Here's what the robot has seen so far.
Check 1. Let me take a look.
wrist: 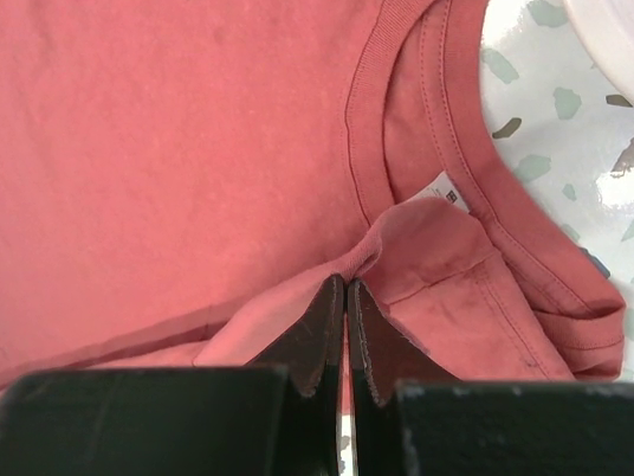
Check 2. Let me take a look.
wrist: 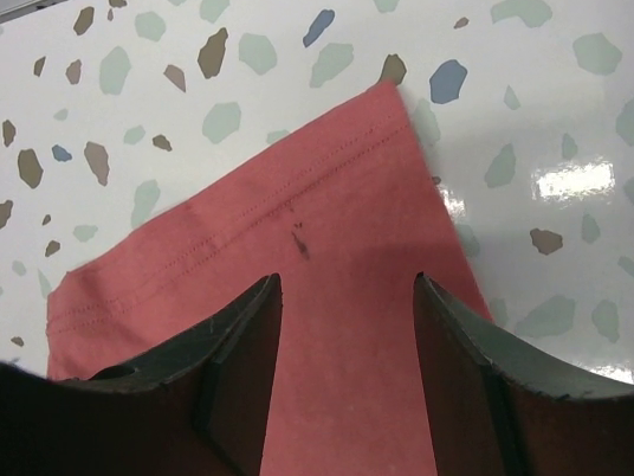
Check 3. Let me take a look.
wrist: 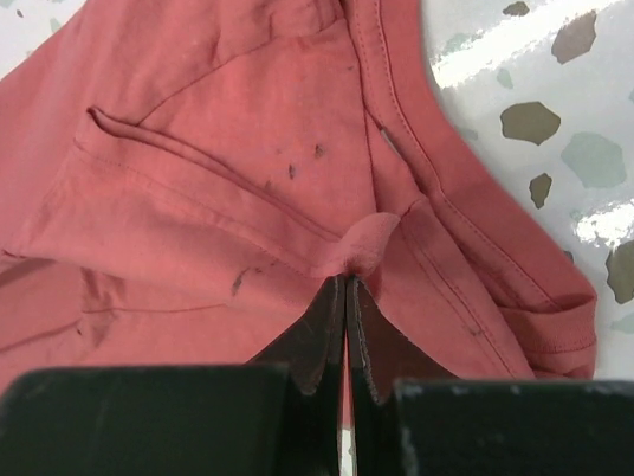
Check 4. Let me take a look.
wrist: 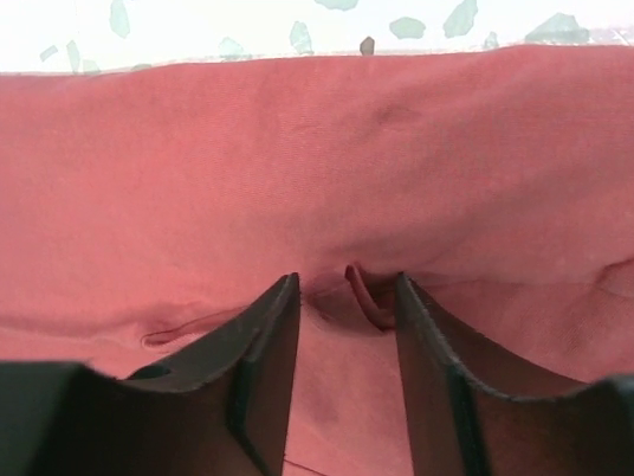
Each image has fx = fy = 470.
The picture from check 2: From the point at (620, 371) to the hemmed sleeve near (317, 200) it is 12.3 cm.
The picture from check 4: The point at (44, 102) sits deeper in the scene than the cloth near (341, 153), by 5.2 cm.
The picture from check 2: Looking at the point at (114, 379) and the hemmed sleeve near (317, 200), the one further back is the hemmed sleeve near (317, 200).
